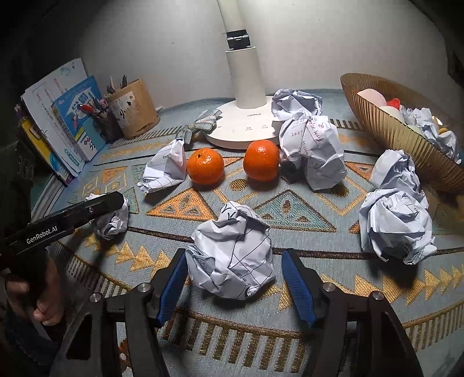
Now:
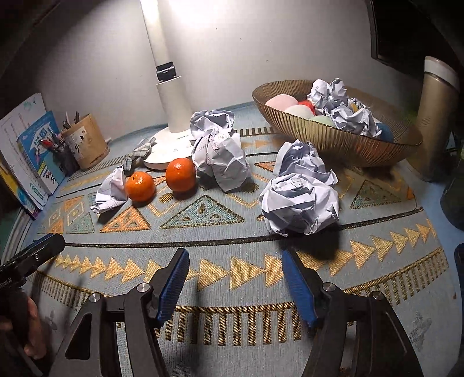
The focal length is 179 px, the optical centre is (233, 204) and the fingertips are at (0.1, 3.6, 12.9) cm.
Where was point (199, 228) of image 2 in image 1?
[284, 231]
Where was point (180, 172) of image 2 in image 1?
[266, 158]
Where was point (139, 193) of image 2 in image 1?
[205, 175]
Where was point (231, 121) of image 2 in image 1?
[320, 108]
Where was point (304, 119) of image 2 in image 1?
[404, 125]
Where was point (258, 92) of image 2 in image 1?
[346, 80]
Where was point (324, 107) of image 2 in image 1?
[415, 116]
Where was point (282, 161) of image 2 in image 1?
[388, 171]
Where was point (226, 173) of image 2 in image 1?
[322, 170]
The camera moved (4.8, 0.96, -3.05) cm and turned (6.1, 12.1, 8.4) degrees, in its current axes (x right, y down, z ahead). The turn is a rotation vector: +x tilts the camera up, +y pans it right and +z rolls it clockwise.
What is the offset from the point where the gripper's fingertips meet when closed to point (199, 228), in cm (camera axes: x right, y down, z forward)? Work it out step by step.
Match in image 1: (284, 231)
Lens distortion: small
Corrected for the turn = (284, 231) rotated by (-6.1, -12.1, -8.4) degrees = (250, 244)
Shift in x = 250 - 199 = 51 px
Pixels from centre = 250 - 233 = 17 px
Depth = (focal length × move right - pixels from centre × move ahead) / shift = (179 × 4.8 - 17 × (-3.05)) / 51 = (859.2 - (-51.85)) / 51 = 911.05 / 51 = 17.9 cm
Right of the camera = (x - centre x) × depth / focal length = (199 - 233) × 17.9 / 179 = -3.4 cm
Down from the camera = (y - centre y) × depth / focal length = (228 - 204) × 17.9 / 179 = 2.4 cm
Offset = (right, down, depth) - fingertips = (-3.4, 2.4, 17.9) - (0.1, 3.6, 12.9) = (-3.5, -1.2, 5.0) cm
Is that point where the fingertips would close? no
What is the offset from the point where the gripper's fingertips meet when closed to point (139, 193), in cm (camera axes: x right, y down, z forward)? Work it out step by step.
Match in image 1: (205, 175)
Lens distortion: too large to triangulate
Depth ≈ 19.3 cm
Right of the camera ≈ -11.3 cm
Down from the camera ≈ -1.2 cm
Offset = (right, down, depth) - fingertips = (-11.3, -1.2, 19.3) - (0.1, 3.6, 12.9) = (-11.4, -4.8, 6.4) cm
Is that point where the fingertips would close? no
